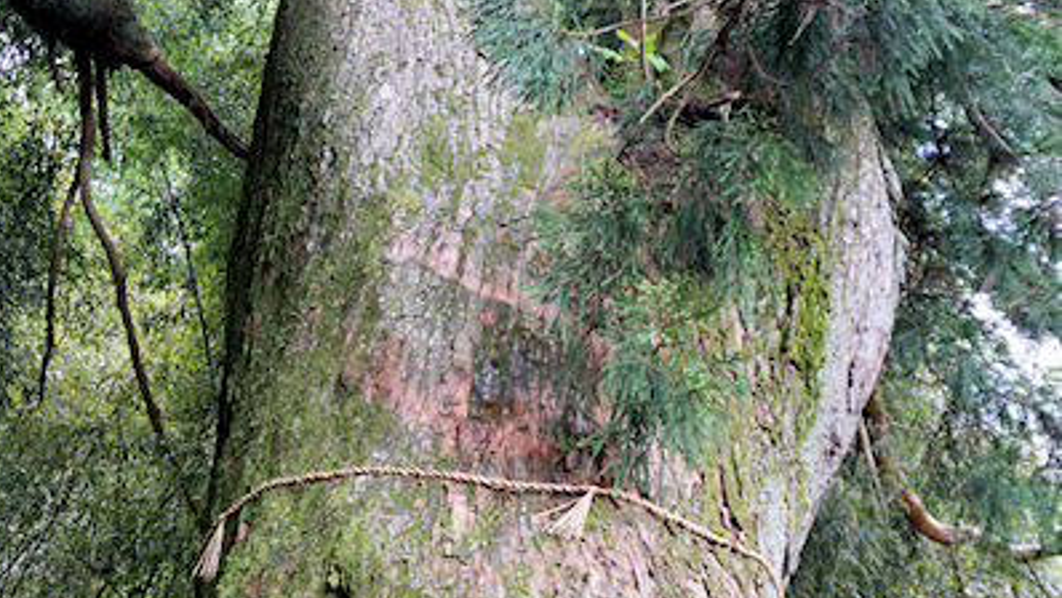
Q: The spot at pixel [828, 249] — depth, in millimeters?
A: approximately 5813 millimeters
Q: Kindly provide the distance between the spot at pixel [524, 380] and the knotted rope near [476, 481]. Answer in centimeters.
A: approximately 57.6 centimeters
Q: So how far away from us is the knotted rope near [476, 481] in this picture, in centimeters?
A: approximately 455.4 centimeters
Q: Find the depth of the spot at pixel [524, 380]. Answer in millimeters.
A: approximately 4948 millimeters
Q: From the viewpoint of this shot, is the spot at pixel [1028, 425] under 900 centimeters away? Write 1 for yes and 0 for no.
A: 1
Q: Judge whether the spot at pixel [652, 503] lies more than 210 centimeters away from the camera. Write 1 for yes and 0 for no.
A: 1
